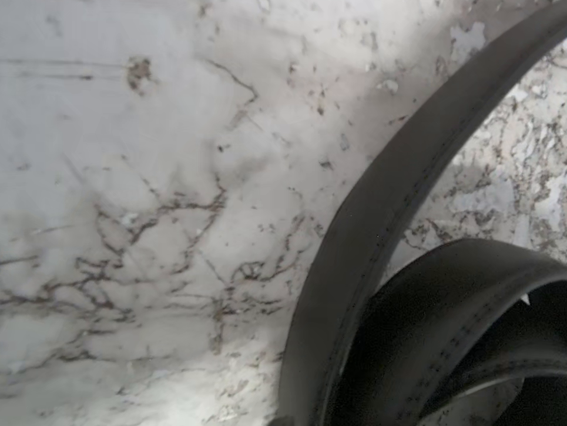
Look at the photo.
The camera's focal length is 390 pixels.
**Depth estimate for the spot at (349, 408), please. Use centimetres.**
10.5 cm

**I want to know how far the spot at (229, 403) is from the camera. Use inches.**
5.1 in

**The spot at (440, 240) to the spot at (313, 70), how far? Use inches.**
2.9 in

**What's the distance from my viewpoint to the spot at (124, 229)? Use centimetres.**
11.2 cm

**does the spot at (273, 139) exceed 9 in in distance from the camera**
no

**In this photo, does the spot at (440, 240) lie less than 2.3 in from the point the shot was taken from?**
no

